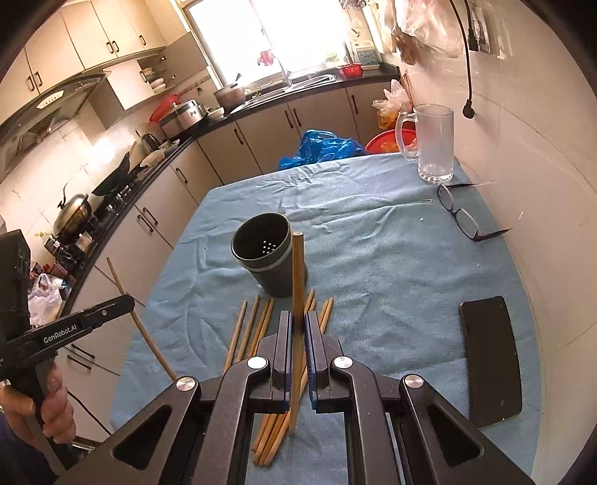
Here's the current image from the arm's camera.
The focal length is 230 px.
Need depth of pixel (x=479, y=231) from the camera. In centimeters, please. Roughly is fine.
28 centimeters.

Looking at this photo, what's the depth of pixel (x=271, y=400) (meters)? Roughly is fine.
0.06 meters.

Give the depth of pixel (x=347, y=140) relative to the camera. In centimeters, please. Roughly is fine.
72 centimeters.

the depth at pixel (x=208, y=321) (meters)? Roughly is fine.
0.36 meters.

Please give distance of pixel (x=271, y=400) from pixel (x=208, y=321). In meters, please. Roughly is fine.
0.33 meters.

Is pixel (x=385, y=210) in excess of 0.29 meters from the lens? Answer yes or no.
Yes.

